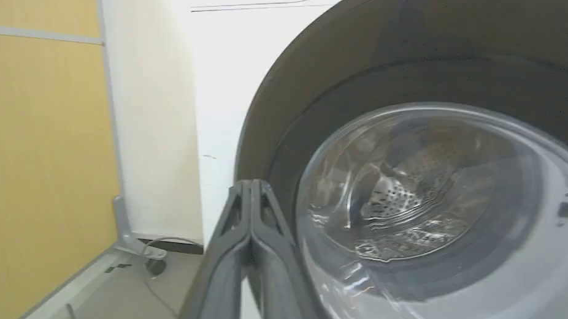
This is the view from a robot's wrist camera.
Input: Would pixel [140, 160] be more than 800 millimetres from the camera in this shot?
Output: Yes.
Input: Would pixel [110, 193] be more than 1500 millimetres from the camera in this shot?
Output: No.
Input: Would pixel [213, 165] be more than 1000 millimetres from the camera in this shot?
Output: No.
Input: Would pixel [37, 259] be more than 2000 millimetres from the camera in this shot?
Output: No.
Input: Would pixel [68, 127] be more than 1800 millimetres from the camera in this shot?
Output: No.
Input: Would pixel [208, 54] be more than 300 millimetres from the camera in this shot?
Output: Yes.
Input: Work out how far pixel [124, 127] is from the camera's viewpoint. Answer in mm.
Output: 990 millimetres.
